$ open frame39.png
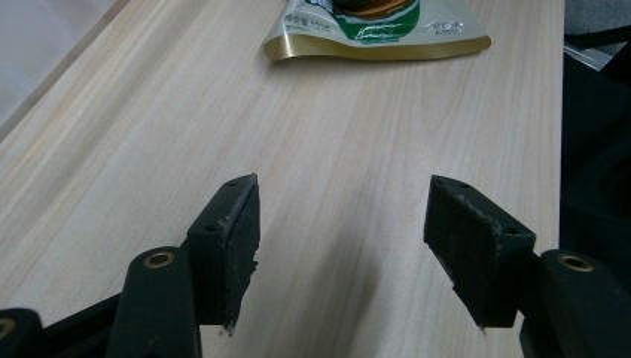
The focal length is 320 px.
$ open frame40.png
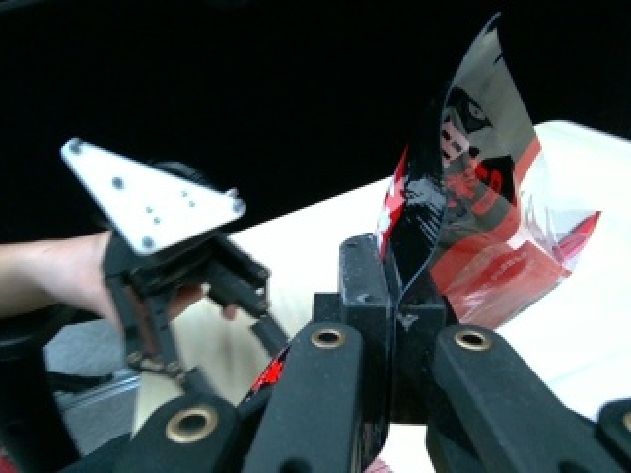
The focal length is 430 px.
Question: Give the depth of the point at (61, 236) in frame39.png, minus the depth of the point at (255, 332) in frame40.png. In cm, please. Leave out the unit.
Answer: -17.6

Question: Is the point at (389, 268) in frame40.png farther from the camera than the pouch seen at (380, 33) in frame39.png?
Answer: No

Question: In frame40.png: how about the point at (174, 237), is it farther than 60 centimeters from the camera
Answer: No

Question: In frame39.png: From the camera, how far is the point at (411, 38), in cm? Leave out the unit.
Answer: 16.9

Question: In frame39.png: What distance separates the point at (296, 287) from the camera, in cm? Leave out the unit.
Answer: 11.7

